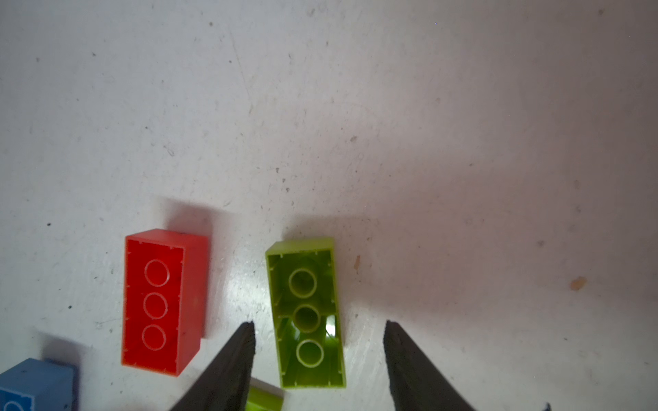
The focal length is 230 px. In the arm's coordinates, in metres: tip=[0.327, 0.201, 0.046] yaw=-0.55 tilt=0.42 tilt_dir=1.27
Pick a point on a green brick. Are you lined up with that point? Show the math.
Green brick: at (300, 260)
Going straight down, the gripper lands at: (317, 314)
Offset right in the image ≈ -0.009 m
Offset up in the image ≈ 0.024 m
Image right, in the arm's axes = (cos(yaw), sin(yaw)) = (cos(-0.55), sin(-0.55)) = (0.853, -0.523)
Image up, in the arm's axes = (-sin(yaw), cos(yaw)) = (0.523, 0.853)
Move = offset right * image right + offset up * image up = -0.009 * (0.853, -0.523) + 0.024 * (0.523, 0.853) = (0.005, 0.025) m
New position = tip + move = (0.327, 0.201) + (0.005, 0.025) = (0.332, 0.226) m
Length of the move = sqrt(0.005^2 + 0.025^2) = 0.025 m
Lined up (within 0.02 m)? 0.025 >= 0.02, so no
